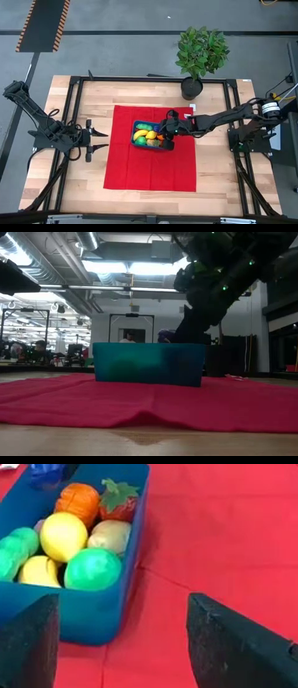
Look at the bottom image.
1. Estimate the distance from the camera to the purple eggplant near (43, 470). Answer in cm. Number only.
31
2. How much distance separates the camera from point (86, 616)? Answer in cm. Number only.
26
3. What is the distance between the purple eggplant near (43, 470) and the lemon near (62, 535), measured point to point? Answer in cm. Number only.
6
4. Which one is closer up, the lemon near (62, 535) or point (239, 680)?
point (239, 680)
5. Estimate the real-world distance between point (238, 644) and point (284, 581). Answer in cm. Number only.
28
